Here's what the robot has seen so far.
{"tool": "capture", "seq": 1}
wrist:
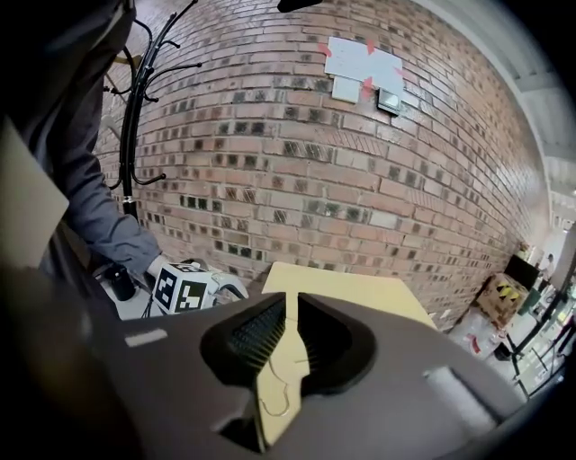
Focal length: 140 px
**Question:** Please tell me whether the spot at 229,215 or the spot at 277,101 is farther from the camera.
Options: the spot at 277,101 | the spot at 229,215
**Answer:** the spot at 229,215

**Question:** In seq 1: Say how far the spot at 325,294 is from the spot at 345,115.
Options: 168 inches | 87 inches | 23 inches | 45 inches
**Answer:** 23 inches

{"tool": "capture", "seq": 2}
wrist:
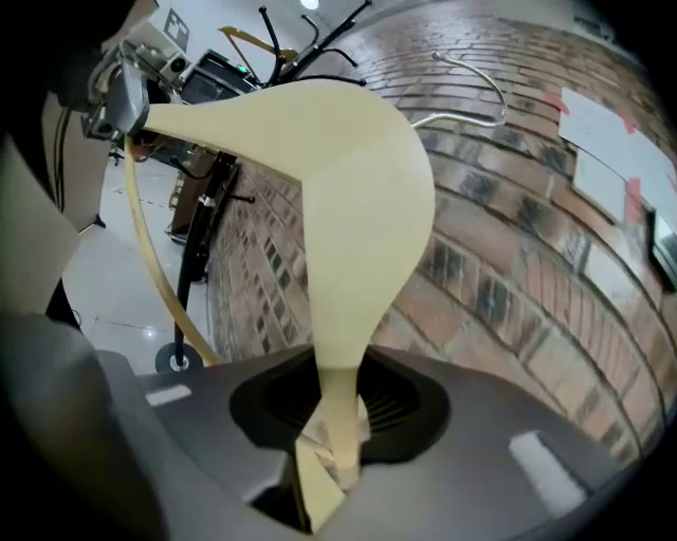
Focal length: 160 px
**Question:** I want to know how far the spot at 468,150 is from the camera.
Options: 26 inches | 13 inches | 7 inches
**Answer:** 7 inches

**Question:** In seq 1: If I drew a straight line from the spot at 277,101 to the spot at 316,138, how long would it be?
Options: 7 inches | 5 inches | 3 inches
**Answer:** 7 inches

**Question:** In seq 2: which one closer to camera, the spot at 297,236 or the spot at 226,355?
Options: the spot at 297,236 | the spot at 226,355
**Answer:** the spot at 297,236

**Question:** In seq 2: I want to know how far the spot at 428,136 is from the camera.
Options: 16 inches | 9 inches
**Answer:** 9 inches

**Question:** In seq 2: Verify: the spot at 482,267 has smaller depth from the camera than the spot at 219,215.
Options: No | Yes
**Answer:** Yes

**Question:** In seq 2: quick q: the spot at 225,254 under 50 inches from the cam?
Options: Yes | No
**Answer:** Yes

